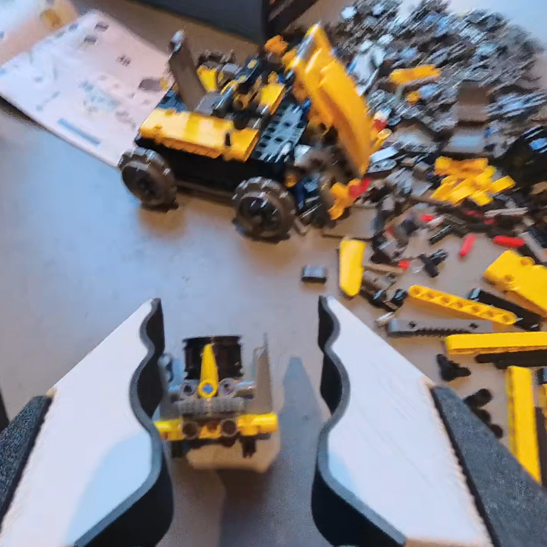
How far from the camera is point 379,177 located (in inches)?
11.70

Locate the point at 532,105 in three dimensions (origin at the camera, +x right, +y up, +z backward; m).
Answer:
(0.180, 0.113, -0.322)

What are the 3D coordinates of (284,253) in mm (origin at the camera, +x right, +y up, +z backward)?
(5, 10, -260)

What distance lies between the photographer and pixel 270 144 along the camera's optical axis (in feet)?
0.891

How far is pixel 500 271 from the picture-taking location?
0.797 feet

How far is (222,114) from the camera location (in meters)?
0.271

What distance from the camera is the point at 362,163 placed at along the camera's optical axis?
26.5cm

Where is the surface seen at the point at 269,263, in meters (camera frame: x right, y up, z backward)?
(-0.004, 0.004, -0.255)

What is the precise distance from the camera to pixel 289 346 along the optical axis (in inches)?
8.66

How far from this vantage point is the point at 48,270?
9.81 inches

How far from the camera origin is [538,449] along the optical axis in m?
0.186

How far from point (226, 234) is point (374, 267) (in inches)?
3.78

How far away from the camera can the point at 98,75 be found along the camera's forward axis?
1.210 feet
